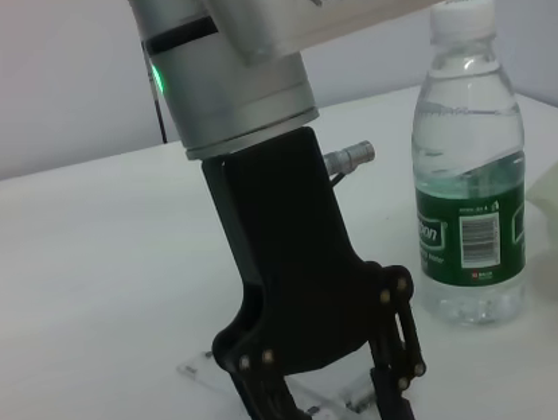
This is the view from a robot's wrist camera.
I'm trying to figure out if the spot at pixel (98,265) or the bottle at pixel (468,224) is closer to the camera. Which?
bottle at pixel (468,224)

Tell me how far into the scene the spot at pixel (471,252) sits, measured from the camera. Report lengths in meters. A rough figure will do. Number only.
0.43

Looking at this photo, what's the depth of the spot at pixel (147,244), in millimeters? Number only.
630

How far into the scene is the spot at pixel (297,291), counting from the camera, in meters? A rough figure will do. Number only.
0.31

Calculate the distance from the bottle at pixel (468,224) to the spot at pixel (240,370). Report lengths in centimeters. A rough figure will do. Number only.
18

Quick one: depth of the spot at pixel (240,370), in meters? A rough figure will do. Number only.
0.30

